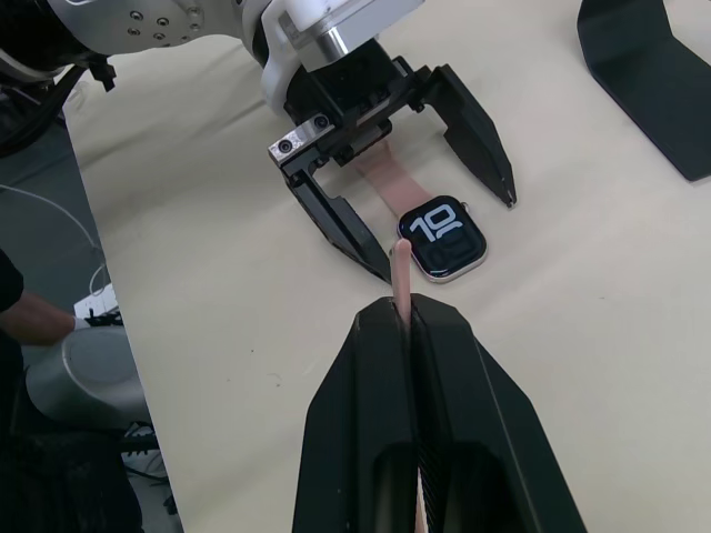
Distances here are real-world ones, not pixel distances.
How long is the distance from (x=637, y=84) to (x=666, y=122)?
1.20 inches

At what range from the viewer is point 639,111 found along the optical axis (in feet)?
0.74

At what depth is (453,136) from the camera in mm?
224

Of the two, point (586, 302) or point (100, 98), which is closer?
point (586, 302)

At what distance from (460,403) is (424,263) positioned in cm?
14.0

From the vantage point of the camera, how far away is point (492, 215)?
212mm

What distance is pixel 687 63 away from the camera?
0.23m

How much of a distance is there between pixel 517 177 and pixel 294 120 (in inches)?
4.53

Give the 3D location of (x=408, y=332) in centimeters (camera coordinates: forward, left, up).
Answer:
(8.1, -1.0, -1.2)

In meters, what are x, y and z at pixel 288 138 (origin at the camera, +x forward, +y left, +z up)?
(0.188, 0.028, 0.056)

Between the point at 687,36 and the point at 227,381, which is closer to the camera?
the point at 227,381

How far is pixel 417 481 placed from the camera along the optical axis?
0.06 meters

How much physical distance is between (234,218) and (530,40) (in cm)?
21.5

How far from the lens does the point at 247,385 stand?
0.636 feet

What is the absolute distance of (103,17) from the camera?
203 mm

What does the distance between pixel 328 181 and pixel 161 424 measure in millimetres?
148

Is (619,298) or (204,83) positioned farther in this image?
(204,83)

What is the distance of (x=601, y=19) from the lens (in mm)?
243

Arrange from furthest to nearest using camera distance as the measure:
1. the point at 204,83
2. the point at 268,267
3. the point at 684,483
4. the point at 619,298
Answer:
the point at 204,83, the point at 268,267, the point at 619,298, the point at 684,483

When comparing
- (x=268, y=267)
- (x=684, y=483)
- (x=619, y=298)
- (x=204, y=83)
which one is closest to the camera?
(x=684, y=483)

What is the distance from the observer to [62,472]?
286mm

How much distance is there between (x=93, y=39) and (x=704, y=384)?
30.9cm

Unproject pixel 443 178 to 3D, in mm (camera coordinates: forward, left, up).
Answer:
(229, -48, 47)
